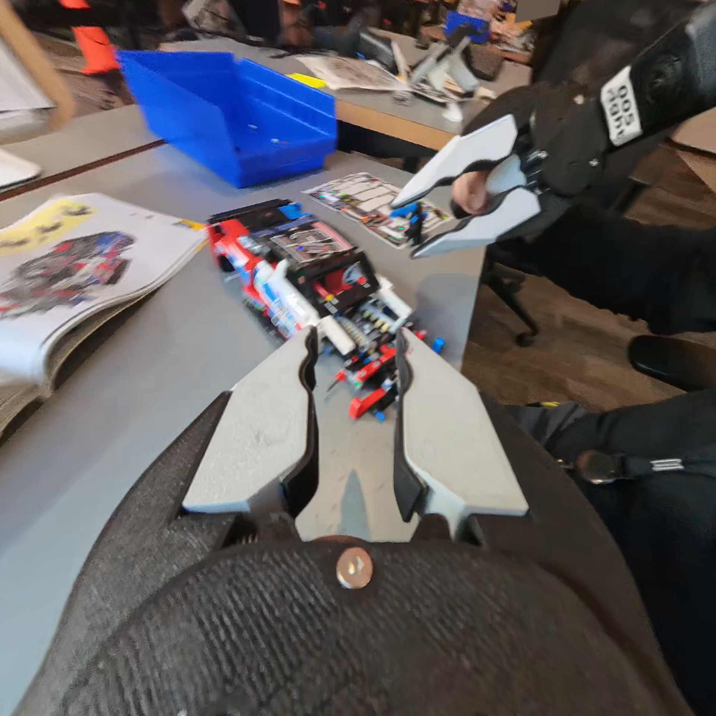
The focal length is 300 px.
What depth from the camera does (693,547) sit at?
0.190m

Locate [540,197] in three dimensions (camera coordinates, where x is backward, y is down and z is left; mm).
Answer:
(-228, -121, -138)

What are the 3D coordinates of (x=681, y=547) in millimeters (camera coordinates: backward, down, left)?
(-195, 123, -209)

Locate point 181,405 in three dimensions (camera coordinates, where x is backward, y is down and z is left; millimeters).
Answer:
(-243, 39, 143)

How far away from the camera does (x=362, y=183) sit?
539mm

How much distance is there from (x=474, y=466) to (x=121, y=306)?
33.2 cm

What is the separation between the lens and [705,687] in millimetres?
163

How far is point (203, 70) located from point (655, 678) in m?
0.841

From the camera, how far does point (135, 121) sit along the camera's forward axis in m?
0.568

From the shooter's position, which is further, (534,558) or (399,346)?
(399,346)

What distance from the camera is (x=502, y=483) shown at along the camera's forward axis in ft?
0.219

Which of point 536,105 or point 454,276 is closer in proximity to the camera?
point 536,105

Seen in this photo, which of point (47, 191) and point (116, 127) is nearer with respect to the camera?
point (47, 191)

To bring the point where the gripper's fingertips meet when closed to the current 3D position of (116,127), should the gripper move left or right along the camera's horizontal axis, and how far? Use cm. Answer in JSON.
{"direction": "left", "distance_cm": 43.4}

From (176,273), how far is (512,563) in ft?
1.263

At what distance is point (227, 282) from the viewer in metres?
0.338

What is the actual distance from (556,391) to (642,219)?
2.407 meters

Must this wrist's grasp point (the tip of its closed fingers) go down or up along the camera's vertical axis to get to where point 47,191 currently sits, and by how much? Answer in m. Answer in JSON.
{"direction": "up", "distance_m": 0.201}

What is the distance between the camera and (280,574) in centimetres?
4.9

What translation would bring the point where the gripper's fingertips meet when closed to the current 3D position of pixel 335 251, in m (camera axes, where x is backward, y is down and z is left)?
(-0.133, -0.086, 0.021)

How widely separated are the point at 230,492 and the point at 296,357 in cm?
5.3

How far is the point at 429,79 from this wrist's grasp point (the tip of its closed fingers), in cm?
80.6

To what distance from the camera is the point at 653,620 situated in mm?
193

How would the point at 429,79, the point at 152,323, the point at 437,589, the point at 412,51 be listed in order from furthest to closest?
the point at 412,51
the point at 429,79
the point at 152,323
the point at 437,589

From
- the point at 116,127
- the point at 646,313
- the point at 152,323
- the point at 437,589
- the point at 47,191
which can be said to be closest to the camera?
the point at 437,589

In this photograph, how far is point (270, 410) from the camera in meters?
0.086

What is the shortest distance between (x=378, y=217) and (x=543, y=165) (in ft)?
0.936
